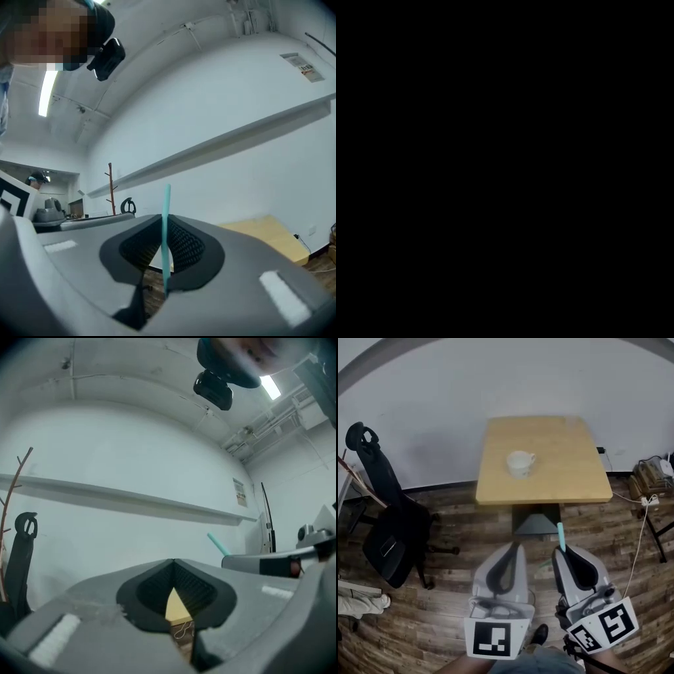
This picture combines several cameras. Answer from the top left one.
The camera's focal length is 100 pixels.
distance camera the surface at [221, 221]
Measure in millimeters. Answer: Approximately 752 millimeters.
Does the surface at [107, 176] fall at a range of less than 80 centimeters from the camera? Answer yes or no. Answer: No.
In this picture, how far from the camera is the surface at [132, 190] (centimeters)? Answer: Approximately 142 centimeters.
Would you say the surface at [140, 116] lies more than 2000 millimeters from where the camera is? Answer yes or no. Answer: No.
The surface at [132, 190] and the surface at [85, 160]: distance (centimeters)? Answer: Approximately 269 centimeters.
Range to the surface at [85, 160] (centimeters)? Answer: Approximately 276 centimeters.
